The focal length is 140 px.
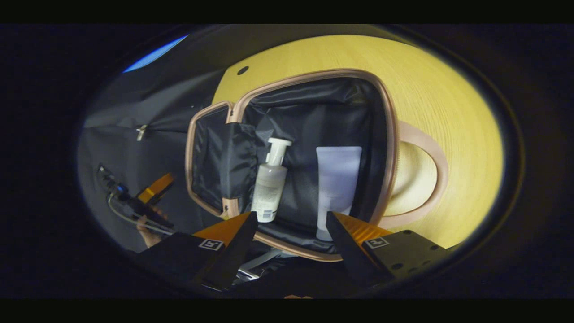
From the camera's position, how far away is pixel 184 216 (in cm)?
43.3

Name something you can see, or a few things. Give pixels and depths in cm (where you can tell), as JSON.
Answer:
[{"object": "pale tube", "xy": [337, 179], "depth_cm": 17.7}, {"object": "yellow table", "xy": [448, 98]}, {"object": "white pump bottle", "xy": [269, 188], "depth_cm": 22.2}, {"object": "suitcase", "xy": [389, 134], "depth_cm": 10.4}]

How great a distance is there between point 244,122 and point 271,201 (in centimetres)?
16.9

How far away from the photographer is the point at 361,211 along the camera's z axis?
0.505 feet

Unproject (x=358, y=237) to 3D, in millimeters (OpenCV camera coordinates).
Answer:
(57, 58, 83)

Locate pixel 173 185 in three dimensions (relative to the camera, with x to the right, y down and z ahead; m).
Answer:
(-0.485, 0.064, 0.407)

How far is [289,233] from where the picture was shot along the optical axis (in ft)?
0.684

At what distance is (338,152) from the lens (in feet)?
0.583

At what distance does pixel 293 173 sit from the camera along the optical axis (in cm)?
23.7

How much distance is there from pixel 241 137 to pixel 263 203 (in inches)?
5.34

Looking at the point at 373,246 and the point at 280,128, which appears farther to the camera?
the point at 280,128

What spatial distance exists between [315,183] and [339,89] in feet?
0.569

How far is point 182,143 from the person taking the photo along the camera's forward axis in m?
0.457

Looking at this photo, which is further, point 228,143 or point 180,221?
point 180,221

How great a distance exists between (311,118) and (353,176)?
123 mm

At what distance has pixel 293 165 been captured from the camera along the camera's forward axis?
234 mm

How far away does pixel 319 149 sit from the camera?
0.668 feet

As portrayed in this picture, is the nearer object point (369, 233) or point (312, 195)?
point (369, 233)
